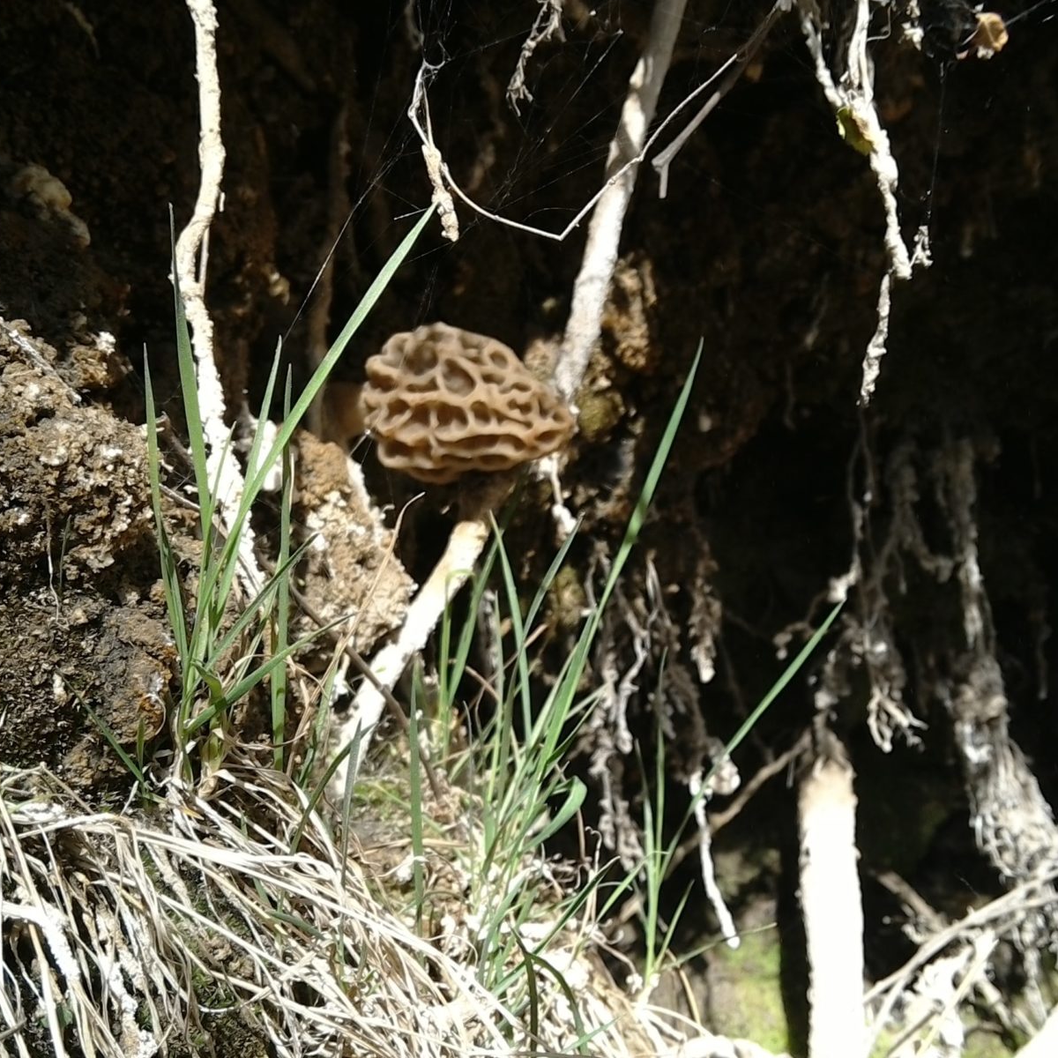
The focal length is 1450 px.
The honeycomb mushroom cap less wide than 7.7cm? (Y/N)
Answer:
Y
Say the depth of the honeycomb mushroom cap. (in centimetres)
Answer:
33.5
